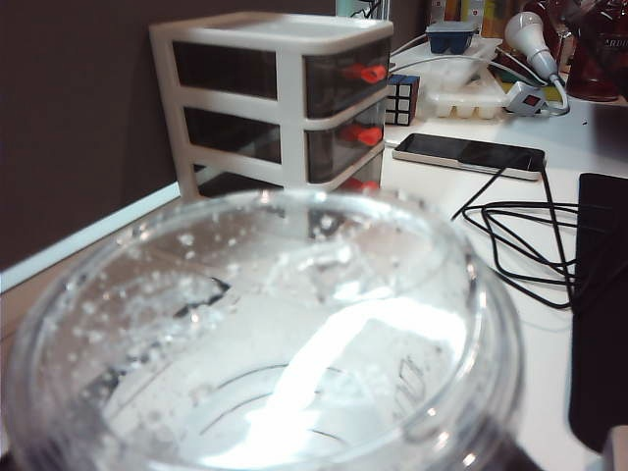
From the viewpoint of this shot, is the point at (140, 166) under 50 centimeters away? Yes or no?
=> Yes
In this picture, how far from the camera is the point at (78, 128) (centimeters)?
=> ~33.1 centimeters
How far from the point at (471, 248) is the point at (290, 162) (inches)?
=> ~6.3 inches
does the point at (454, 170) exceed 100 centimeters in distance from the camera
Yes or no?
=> No
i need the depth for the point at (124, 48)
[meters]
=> ~0.342 meters
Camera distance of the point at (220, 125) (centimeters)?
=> ~36.8 centimeters
